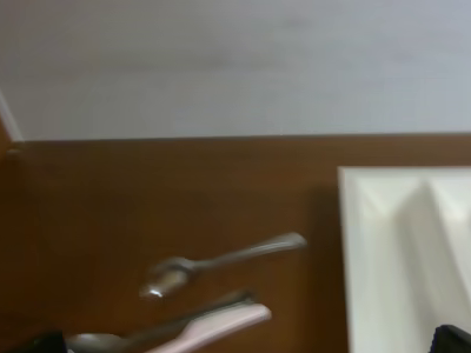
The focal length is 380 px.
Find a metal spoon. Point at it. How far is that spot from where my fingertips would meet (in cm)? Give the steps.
Where the fingertips would meet: pixel (249, 348), depth: about 9.5 cm
Metal spoon: pixel (173, 271), depth: about 40.2 cm
Forward = object depth - fingertip depth = 40.2 - 9.5 = 30.7 cm
Right of the fingertips: about -8.2 cm
Down from the fingertips: about 2.7 cm
Distance = sqrt(forward^2 + right^2 + down^2) = sqrt(30.7^2 + (-8.2)^2 + 2.7^2) = 31.9 cm
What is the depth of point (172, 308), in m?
0.371
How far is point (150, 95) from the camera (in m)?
0.624
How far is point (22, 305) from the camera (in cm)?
39.2
